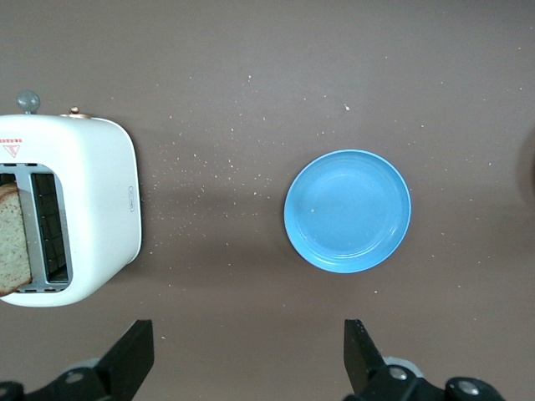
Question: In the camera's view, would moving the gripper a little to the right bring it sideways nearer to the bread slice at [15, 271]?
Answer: no

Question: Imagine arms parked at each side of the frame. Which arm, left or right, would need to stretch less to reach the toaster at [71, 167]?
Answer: left

